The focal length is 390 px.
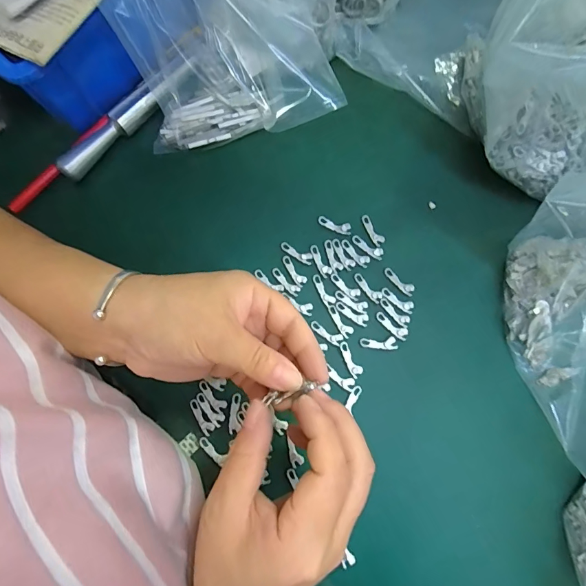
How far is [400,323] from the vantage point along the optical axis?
307mm

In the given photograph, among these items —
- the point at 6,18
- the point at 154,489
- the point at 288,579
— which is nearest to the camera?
the point at 288,579

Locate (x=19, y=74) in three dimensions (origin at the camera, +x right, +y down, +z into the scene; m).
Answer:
(-0.186, -0.148, 0.264)

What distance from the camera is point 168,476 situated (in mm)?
240

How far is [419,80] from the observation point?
35.3cm

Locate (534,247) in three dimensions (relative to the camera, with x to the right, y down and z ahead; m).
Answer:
(0.194, -0.036, 0.311)

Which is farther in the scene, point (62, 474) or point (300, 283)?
point (300, 283)

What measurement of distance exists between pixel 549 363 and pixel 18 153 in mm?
479

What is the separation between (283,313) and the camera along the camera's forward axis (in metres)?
0.232

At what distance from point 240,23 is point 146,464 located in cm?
32.6

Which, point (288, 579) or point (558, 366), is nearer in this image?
point (288, 579)

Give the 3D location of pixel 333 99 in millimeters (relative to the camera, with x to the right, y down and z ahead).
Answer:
(30, -143, 288)

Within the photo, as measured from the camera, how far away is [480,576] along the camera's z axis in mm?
275

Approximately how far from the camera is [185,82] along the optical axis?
34.2 cm

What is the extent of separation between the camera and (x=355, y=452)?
0.648ft

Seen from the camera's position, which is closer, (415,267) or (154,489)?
(154,489)

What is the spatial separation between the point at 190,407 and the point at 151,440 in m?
0.060

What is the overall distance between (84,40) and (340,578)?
418 mm

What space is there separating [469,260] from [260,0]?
25.1cm

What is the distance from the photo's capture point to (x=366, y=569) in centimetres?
27.3

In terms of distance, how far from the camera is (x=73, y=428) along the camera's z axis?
0.197m

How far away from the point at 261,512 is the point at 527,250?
27.5 cm

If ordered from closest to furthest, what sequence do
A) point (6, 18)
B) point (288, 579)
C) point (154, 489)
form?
point (288, 579), point (154, 489), point (6, 18)
